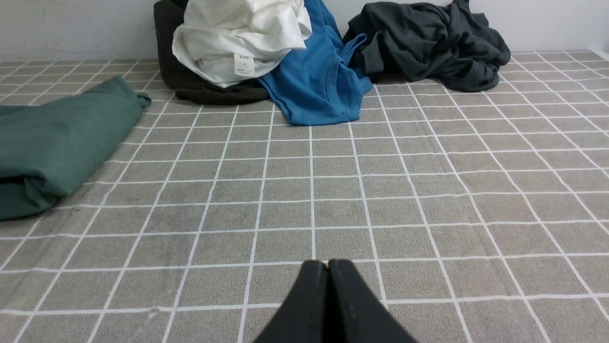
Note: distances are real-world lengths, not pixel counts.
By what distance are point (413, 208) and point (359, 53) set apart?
0.308 meters

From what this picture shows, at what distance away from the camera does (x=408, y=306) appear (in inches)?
12.13

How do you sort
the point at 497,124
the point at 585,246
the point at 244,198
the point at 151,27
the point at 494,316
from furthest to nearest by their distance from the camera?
the point at 151,27 → the point at 497,124 → the point at 244,198 → the point at 585,246 → the point at 494,316

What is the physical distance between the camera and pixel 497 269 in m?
0.336

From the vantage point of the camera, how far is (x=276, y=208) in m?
0.406

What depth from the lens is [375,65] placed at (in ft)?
2.071

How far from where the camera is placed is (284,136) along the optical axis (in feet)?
1.743

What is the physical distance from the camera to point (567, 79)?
686 mm

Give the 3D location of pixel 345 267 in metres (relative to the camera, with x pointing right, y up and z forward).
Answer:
(0.008, -0.022, 0.109)

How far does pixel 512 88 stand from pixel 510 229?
355mm

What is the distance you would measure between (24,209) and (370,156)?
0.341 m

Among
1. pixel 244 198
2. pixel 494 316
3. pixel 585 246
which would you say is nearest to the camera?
pixel 494 316

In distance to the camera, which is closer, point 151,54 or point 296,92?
point 296,92

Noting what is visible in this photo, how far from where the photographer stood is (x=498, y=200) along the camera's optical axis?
0.412 metres

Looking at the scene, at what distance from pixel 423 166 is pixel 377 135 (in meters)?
0.085

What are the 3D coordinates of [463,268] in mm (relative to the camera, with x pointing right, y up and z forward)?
(117, -70, 338)

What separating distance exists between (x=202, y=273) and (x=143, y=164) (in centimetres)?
19.6

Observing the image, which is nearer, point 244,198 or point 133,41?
point 244,198

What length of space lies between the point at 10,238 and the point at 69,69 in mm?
490

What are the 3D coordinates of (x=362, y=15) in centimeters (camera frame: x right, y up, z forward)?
(7.5, 25.2, 66.9)

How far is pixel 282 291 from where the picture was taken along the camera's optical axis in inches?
12.64

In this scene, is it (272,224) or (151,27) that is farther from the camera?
(151,27)

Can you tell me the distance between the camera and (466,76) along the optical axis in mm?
636
